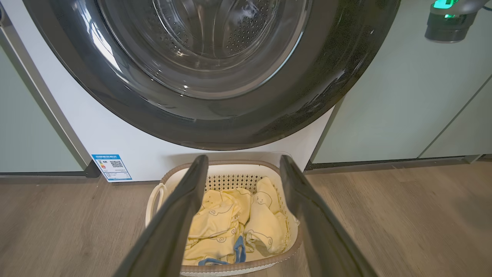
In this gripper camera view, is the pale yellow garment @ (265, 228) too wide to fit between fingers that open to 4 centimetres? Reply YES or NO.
YES.
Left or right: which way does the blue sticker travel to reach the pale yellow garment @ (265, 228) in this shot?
Right.
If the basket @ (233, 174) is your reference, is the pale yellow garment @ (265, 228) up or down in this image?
Down.
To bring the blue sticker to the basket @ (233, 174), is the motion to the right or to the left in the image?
Right.
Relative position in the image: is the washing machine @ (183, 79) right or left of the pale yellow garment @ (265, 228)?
Left.
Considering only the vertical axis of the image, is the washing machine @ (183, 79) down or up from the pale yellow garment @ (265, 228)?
Up.
